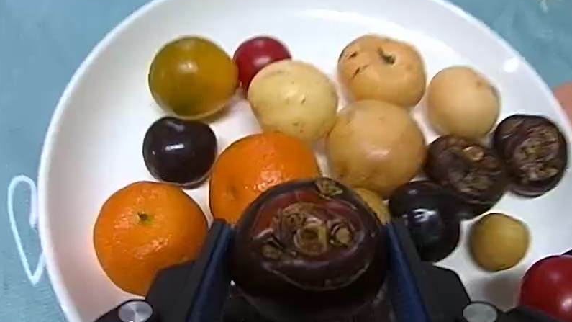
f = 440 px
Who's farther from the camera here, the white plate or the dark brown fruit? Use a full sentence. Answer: Seen from the camera, of the white plate and the dark brown fruit the further one is the white plate.
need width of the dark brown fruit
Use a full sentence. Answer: A gripper closing on the dark brown fruit needs an opening of about 39 millimetres.
